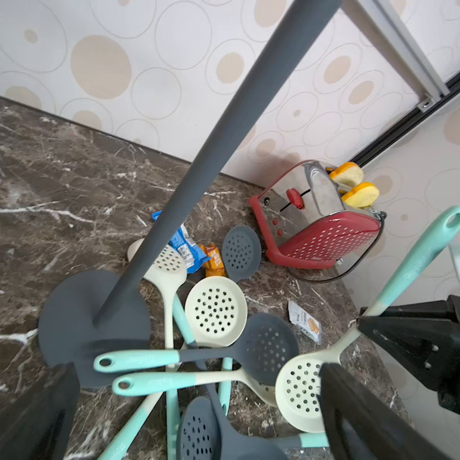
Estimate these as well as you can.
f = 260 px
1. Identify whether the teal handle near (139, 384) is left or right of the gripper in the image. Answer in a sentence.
The teal handle near (139, 384) is positioned to the gripper's left.
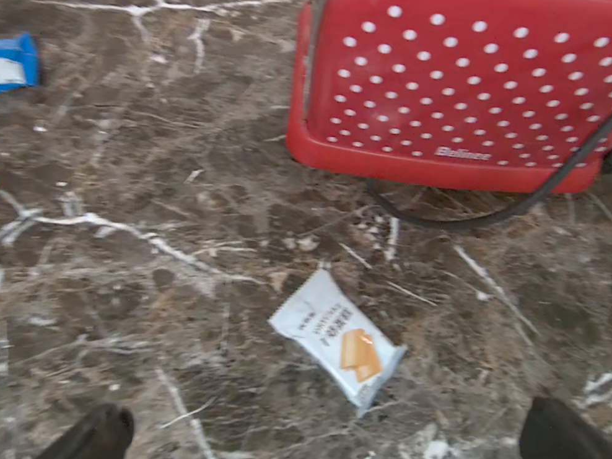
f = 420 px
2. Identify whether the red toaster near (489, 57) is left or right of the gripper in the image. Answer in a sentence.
The red toaster near (489, 57) is positioned to the gripper's right.
